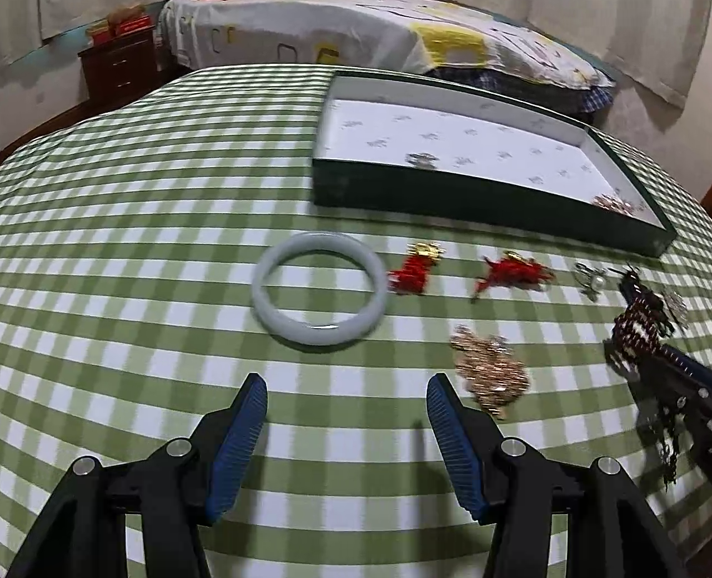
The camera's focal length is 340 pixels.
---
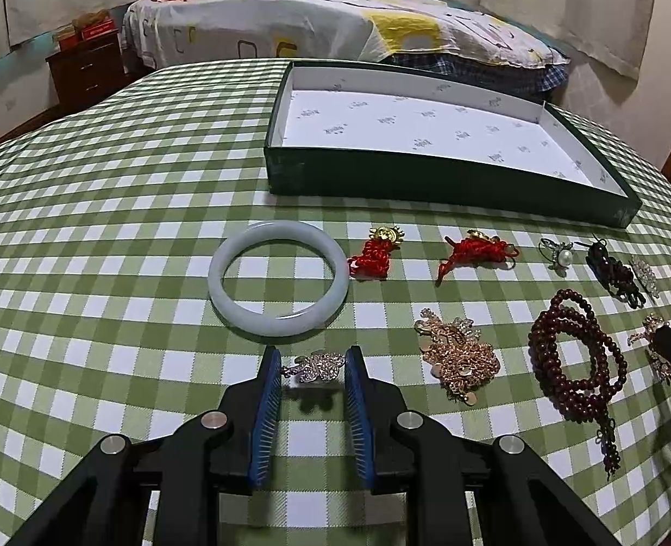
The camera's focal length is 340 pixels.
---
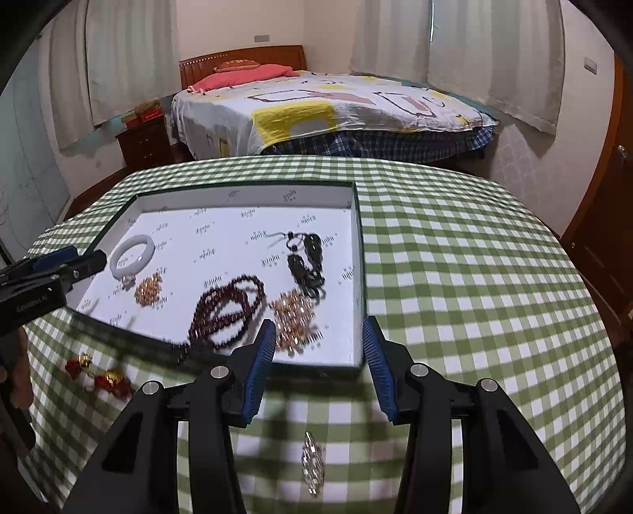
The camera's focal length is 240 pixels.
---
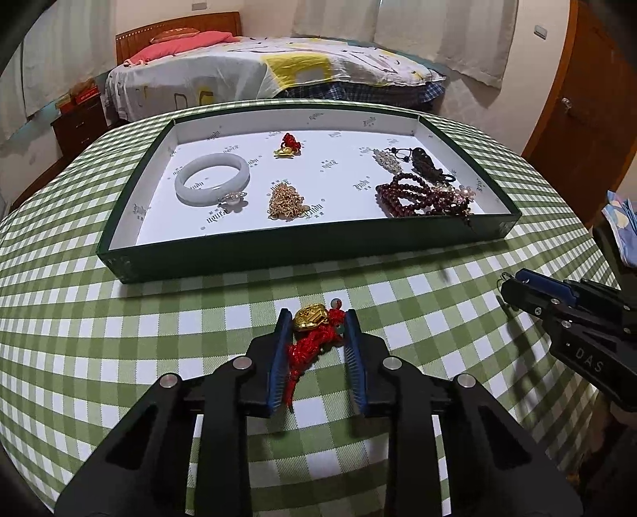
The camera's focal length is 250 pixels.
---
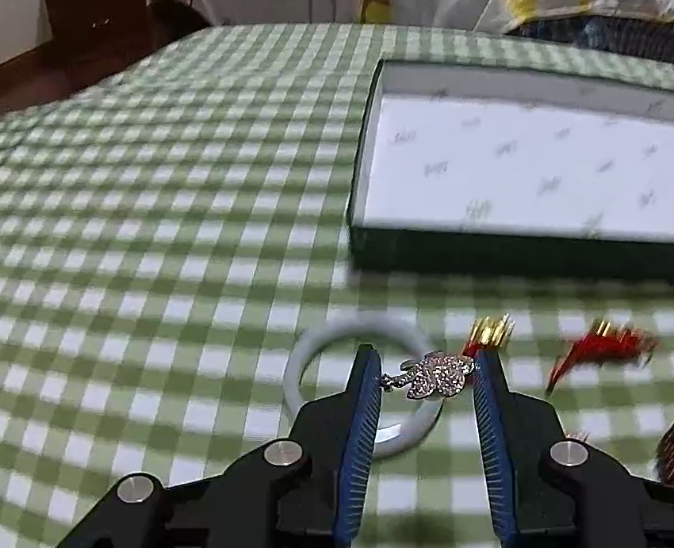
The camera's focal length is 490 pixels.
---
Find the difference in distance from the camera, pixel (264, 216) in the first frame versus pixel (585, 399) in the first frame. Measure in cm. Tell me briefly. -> Looks like 6.2 cm.
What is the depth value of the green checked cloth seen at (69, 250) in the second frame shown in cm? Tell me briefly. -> 16.8 cm or so.
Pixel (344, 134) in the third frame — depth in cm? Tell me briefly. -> Close to 57.1 cm.
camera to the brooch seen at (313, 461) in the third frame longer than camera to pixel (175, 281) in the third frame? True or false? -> false
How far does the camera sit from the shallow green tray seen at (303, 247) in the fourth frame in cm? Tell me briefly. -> It's 13.9 cm away.
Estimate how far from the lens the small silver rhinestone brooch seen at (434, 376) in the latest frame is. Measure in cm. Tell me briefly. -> 12.9 cm.
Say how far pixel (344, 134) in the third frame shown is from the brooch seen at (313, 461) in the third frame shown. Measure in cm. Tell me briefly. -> 65.5 cm
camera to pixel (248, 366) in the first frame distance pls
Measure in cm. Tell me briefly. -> Around 14.5 cm.
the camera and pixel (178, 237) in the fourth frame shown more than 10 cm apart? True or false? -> true
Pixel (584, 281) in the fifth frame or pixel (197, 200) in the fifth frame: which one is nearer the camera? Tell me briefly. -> Looks like pixel (584, 281) in the fifth frame.
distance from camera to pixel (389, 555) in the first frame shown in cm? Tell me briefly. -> The depth is 10.0 cm.
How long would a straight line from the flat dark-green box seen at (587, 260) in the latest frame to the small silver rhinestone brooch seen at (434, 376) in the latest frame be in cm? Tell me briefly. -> Roughly 14.9 cm.
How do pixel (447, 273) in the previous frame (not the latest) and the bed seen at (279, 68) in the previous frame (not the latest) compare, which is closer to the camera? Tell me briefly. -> That's pixel (447, 273) in the previous frame (not the latest).
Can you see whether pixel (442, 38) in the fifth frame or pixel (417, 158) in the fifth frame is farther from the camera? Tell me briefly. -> Pixel (442, 38) in the fifth frame is further.
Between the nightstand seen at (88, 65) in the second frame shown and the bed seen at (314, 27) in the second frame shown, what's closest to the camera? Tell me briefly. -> That's the bed.
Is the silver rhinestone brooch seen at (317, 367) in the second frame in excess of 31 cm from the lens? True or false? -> false
